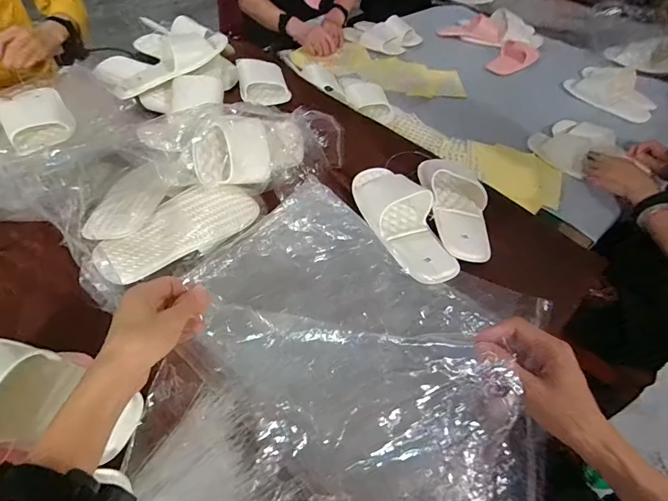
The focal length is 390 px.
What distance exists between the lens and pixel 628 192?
809 millimetres

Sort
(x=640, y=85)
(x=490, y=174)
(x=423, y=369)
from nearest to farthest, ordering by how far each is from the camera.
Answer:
1. (x=423, y=369)
2. (x=490, y=174)
3. (x=640, y=85)

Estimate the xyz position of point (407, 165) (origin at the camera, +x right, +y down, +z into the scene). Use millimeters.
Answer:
(131, -152, 702)

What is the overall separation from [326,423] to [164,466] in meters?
0.158

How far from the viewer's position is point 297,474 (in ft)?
1.239

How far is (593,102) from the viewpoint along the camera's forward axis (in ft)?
3.800

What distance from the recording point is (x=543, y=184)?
0.866m

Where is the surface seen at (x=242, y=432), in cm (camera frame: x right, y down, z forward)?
(-9.3, 18.4, 39.6)

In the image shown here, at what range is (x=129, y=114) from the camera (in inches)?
29.05

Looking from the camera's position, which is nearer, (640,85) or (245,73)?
(245,73)

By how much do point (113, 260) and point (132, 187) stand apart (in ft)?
0.530

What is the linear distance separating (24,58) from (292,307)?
745 mm

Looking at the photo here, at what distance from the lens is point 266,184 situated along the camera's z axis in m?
0.601

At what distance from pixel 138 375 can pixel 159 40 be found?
2.491 feet

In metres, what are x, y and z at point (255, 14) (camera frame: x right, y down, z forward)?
(-0.259, -0.777, 1.271)

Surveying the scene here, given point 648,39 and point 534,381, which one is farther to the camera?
point 648,39

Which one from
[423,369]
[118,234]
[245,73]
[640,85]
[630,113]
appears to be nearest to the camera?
[423,369]

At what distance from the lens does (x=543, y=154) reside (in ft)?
3.357

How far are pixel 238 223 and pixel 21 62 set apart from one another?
0.600 meters

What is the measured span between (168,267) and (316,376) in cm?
22.2

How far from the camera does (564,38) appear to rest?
4.522ft

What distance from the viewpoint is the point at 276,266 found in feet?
1.739

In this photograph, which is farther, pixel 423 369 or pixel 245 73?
pixel 245 73
